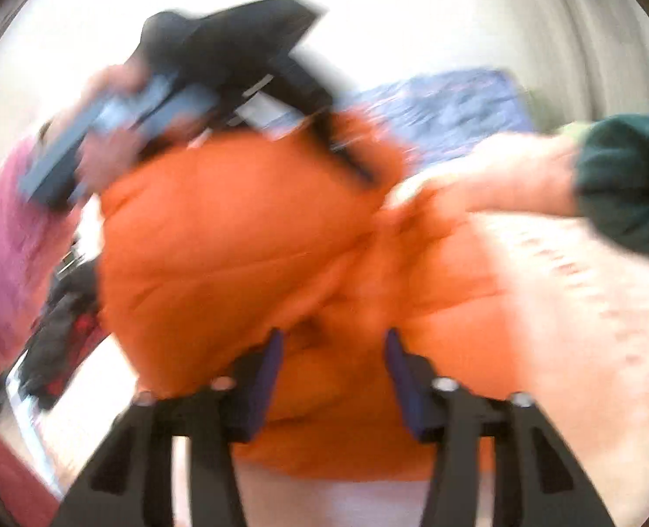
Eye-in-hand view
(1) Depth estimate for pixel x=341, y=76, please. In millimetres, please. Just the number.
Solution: 1127
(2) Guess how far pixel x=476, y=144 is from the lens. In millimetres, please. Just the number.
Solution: 875
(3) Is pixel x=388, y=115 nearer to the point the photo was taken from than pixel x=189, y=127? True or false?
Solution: False
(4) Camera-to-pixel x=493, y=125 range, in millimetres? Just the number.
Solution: 840
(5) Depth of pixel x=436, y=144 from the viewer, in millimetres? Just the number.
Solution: 942
